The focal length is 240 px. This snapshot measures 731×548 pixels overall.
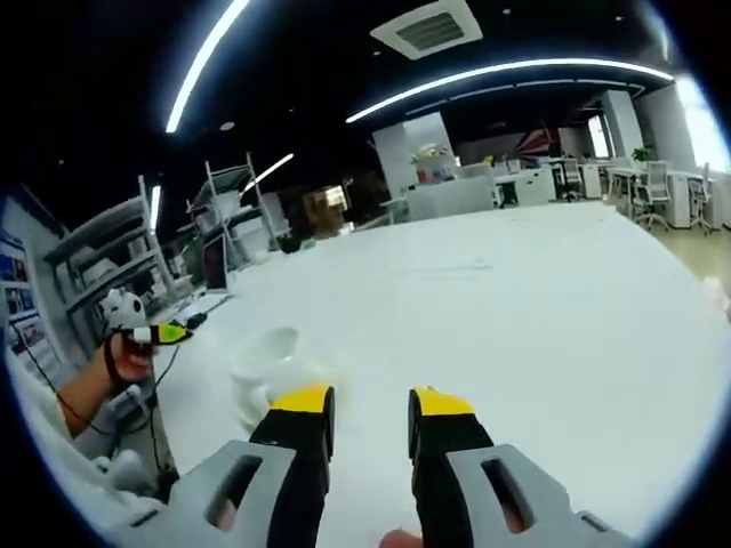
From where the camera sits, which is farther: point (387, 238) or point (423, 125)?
point (423, 125)

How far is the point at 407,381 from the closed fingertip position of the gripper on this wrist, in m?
0.127

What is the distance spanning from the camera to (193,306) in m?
0.902

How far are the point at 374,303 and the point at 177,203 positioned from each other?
18.400 feet

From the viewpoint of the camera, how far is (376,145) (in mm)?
5101

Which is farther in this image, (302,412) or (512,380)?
(512,380)

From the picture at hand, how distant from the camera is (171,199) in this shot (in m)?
3.588

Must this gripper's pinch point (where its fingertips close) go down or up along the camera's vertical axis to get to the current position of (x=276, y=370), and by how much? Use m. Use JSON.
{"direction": "down", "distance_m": 0.034}

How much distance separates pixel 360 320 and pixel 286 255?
1202 millimetres

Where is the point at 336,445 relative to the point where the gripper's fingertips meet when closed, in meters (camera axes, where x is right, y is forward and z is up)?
(-0.043, 0.052, -0.101)

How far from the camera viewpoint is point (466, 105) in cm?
375.7

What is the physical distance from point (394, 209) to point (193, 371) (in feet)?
12.629

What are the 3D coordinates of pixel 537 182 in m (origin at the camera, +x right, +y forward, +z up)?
(2.080, 2.308, 1.172)

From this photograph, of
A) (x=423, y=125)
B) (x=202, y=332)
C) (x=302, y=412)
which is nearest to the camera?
(x=302, y=412)

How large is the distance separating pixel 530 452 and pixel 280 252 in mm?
1754

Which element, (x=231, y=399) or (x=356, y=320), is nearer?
(x=231, y=399)

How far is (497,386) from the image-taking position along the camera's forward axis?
18.6 cm

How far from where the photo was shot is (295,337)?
0.266m

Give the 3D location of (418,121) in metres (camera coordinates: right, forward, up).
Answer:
(0.838, 3.522, 2.696)

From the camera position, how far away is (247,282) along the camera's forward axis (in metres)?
1.036

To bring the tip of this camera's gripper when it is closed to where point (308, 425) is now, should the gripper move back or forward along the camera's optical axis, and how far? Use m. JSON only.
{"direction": "back", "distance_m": 0.057}

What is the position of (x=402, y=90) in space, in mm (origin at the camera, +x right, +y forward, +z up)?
(504, 2943, 2917)

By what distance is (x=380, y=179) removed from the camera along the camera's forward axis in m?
5.326

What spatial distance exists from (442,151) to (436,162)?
0.228 meters

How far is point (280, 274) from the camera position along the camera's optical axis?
0.955 m

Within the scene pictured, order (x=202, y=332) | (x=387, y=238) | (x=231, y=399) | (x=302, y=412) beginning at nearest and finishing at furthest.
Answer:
(x=302, y=412)
(x=231, y=399)
(x=202, y=332)
(x=387, y=238)

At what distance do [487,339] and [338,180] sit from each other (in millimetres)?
5652
